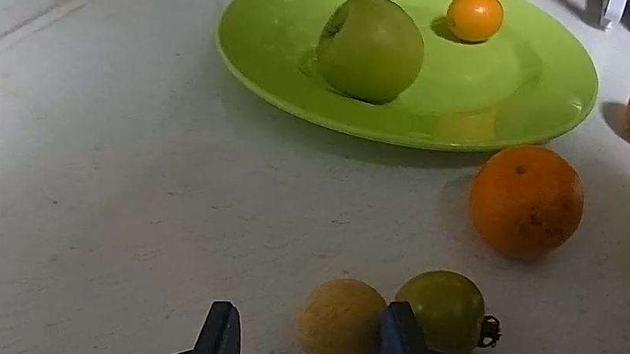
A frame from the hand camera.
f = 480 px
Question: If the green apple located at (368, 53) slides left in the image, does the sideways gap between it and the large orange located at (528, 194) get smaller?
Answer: No.

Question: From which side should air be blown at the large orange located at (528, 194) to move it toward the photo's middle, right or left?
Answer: Right.

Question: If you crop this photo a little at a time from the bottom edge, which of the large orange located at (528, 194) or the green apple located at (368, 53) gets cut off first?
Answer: The large orange.

